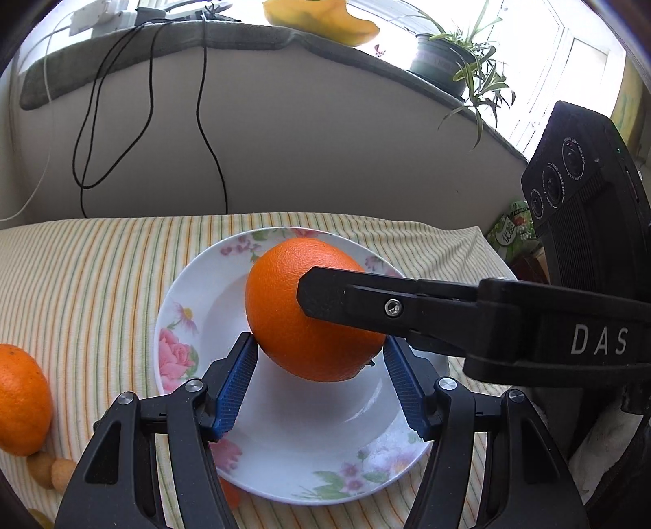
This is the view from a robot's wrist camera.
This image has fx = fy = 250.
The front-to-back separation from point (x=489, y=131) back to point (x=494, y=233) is 27.5 cm.
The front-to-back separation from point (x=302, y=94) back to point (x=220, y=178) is 6.1 cm.
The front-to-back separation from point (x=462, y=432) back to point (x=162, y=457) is 3.7 cm.
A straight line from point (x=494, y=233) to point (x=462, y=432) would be 81.5 cm long.
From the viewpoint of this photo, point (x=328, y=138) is 34.0 cm away.
